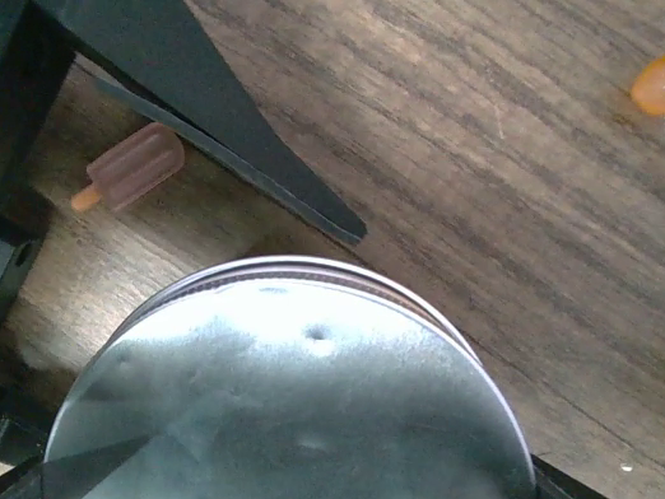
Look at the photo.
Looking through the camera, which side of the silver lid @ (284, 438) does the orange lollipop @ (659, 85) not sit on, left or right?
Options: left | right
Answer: left
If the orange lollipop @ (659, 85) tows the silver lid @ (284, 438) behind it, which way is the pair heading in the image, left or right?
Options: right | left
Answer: right
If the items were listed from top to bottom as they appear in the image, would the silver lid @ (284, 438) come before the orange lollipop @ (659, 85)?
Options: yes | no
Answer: no
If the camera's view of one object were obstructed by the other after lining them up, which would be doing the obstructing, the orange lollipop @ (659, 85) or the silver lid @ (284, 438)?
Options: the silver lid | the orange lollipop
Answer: the silver lid
